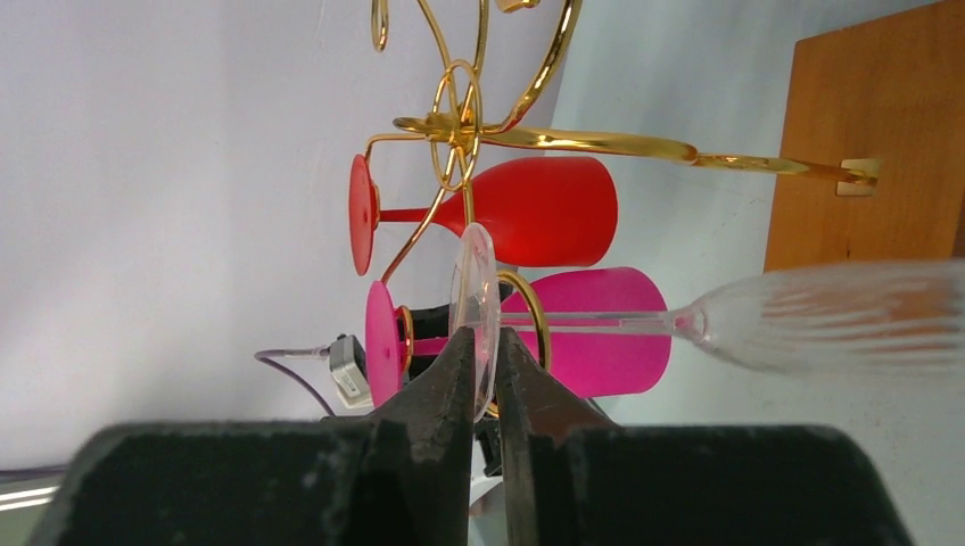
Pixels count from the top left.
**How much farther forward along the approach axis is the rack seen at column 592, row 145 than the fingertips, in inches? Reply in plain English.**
Along the tool axis, the rack seen at column 592, row 145 sits beyond the tool tip by 4.3 inches.

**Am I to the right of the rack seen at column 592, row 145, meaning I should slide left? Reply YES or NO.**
NO

